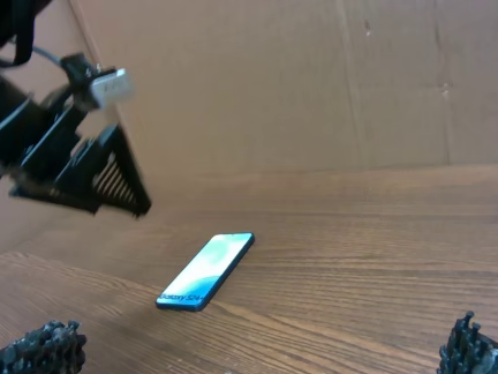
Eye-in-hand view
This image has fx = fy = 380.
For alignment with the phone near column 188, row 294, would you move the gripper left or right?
left

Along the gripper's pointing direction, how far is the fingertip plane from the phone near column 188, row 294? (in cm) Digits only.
30.0

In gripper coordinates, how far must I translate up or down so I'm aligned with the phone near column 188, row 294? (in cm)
21.8 down

